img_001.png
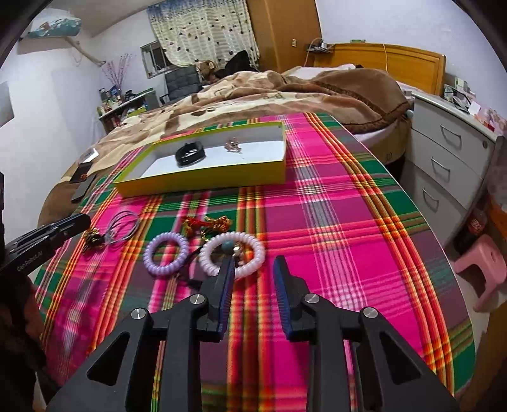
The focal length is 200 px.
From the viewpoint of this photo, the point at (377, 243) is 15.2 centimeters away.
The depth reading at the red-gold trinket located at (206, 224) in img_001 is 19.8 centimeters.
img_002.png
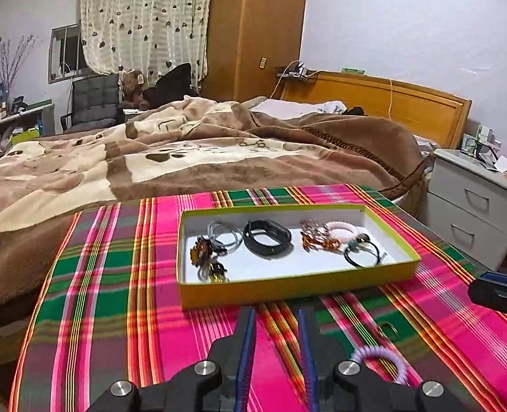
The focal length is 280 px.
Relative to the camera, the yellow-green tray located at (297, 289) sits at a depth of 26.4 centimeters.
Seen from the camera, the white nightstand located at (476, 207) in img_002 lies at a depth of 72.9 centimeters.
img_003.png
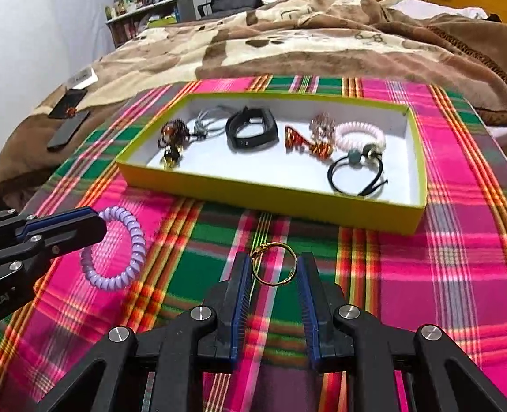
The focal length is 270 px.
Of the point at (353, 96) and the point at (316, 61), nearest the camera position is the point at (353, 96).
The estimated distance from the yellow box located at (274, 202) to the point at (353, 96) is 23.3 centimeters.
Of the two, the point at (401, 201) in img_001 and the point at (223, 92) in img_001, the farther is the point at (223, 92) in img_001.
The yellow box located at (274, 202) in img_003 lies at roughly 20.3 centimeters from the camera.
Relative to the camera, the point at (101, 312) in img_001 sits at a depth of 13.7 centimeters.
